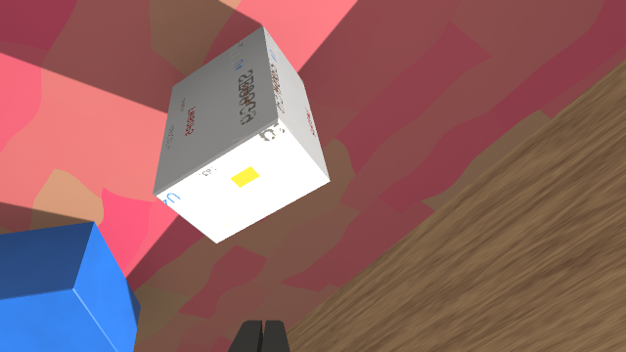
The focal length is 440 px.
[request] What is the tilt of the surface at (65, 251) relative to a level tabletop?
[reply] 90 deg.
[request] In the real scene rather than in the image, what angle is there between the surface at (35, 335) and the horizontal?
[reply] 0 deg.
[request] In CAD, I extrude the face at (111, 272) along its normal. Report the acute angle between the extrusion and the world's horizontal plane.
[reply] 0 deg.
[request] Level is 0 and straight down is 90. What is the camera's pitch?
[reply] 49 deg.
